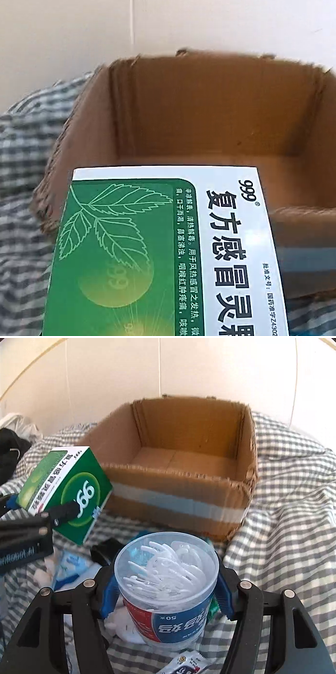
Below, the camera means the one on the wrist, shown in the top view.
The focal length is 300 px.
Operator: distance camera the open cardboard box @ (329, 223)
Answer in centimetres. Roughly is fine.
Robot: Roughly 15 centimetres
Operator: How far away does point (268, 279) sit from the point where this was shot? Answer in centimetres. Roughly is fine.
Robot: Roughly 8 centimetres
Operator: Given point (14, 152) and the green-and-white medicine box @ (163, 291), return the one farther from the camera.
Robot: Point (14, 152)
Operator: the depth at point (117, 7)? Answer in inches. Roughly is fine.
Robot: Roughly 16 inches
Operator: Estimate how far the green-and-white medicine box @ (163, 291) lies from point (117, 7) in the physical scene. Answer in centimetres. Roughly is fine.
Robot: Roughly 43 centimetres
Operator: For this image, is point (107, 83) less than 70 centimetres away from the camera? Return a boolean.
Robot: True
